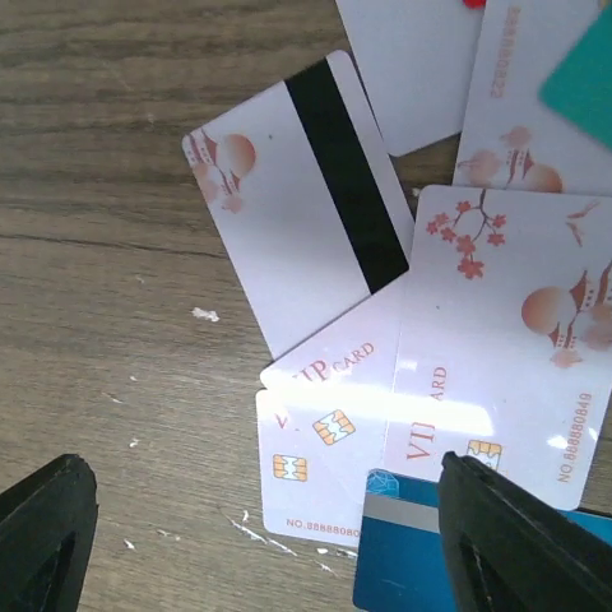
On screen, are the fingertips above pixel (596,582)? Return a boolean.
True.

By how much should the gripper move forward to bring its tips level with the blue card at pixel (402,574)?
Around 3.8 centimetres.

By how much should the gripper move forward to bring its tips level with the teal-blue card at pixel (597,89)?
Around 5.3 centimetres.

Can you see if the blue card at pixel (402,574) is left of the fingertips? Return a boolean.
False

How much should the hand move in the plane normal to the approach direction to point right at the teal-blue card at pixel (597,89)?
7.6 centimetres right; 6.9 centimetres up.

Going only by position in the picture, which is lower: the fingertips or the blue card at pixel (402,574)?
The blue card at pixel (402,574).

